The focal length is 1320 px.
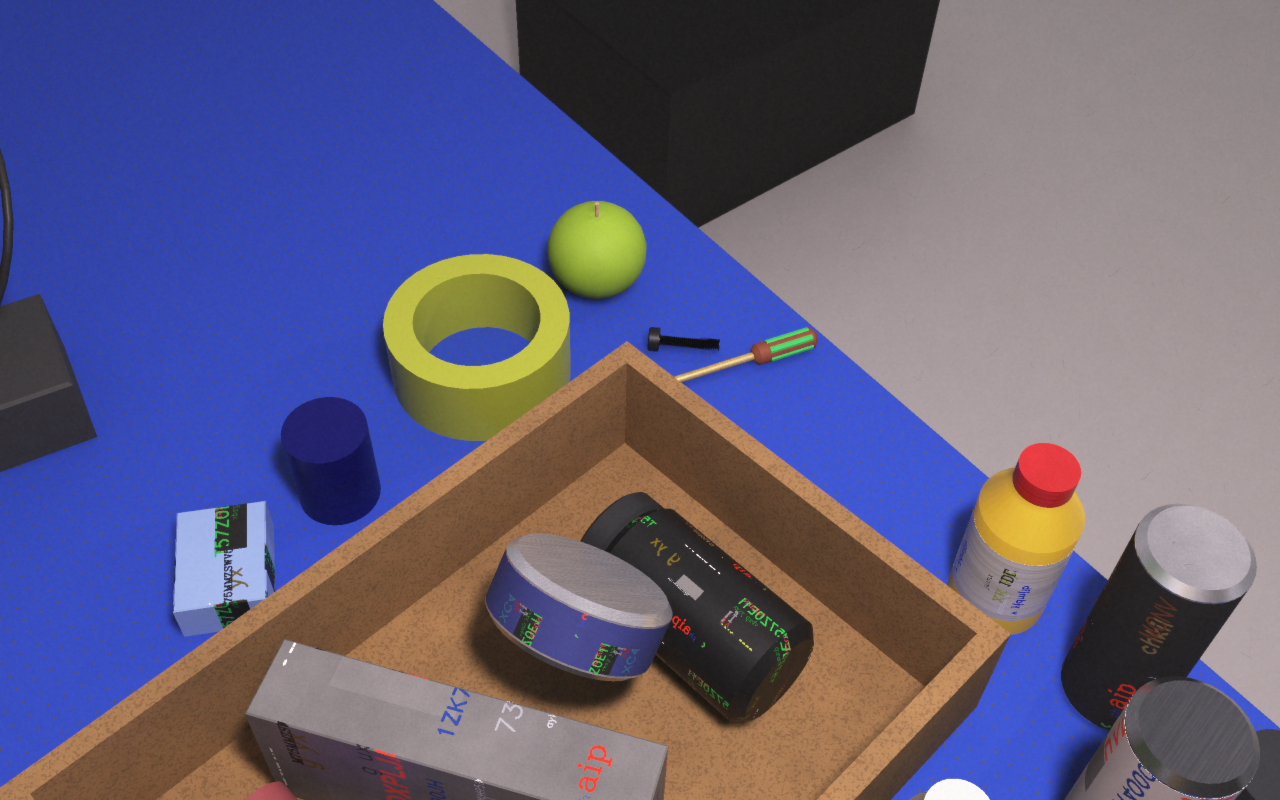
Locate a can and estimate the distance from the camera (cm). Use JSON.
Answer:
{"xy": [578, 607], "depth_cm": 58.2}

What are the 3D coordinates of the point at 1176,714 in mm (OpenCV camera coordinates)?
(218, 128, 535)

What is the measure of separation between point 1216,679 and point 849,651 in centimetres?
19.4

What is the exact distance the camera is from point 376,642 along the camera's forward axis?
69.5 centimetres

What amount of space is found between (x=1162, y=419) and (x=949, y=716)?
136.5 cm

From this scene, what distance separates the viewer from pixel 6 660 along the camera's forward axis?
2.254 ft

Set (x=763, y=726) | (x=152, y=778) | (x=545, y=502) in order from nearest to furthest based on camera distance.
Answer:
(x=152, y=778), (x=763, y=726), (x=545, y=502)

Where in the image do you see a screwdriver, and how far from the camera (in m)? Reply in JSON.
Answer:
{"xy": [763, 352], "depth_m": 0.821}

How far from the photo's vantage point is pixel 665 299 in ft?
2.843

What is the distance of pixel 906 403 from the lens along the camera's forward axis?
73.48 inches

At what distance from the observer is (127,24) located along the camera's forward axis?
41.33 inches

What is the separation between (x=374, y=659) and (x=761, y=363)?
0.299 meters

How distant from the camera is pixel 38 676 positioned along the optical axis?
681mm

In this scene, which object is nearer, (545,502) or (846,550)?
(846,550)

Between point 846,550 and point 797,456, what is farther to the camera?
point 797,456

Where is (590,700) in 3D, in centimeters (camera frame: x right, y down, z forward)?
(-2.5, 15.4, 67.6)

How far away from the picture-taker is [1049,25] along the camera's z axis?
97.32 inches

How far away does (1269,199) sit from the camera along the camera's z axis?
2.167m

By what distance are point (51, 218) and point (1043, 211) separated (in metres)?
1.633
